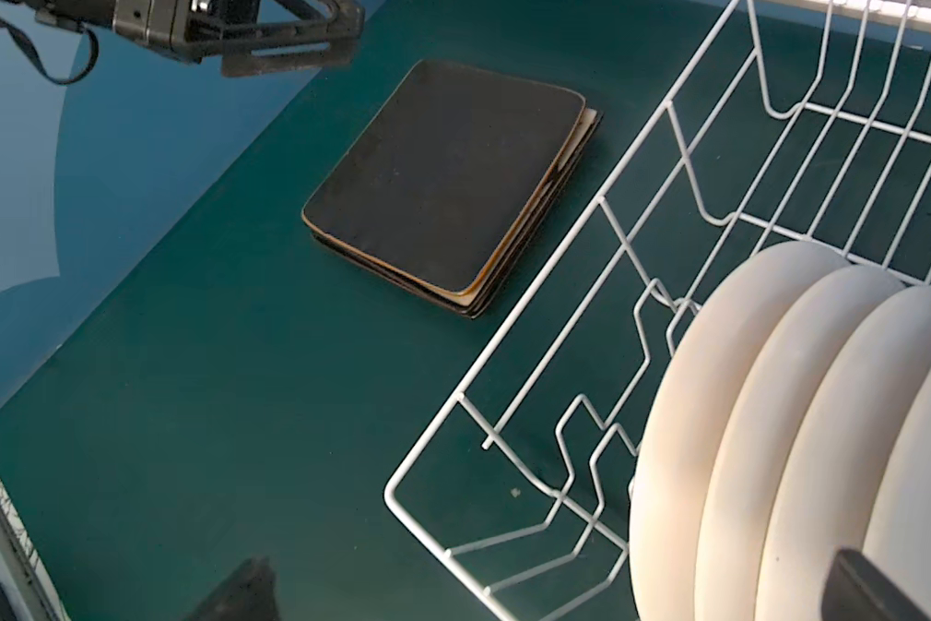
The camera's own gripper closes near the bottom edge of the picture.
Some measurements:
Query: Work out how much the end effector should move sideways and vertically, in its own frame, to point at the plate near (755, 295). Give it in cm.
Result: right by 9.1 cm / down by 4.7 cm
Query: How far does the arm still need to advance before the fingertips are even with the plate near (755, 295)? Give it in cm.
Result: 15.0 cm
